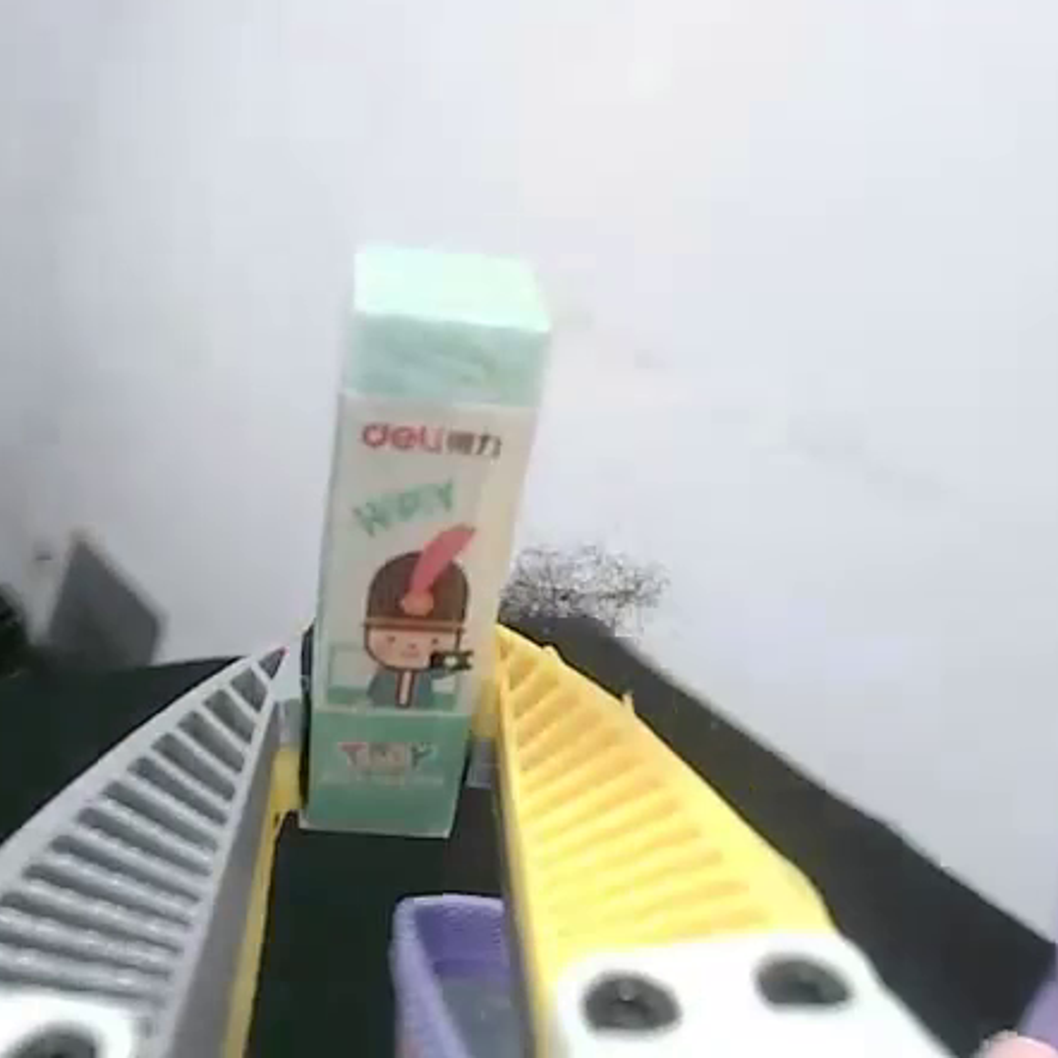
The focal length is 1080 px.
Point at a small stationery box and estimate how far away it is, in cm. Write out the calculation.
Position in the image: (422, 532)
Opposite edges: (324, 532), (511, 557)
Span in pixels = √((511 − 324)² + (557 − 532)²) = 189 px
Actual span ≈ 2.0 cm
Depth = focal length × actual span / span in pixels = 1080 × 2.0 / 189 = 11.4 cm
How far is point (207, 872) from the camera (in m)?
0.09
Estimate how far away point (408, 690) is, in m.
0.12
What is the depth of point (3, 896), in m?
0.09
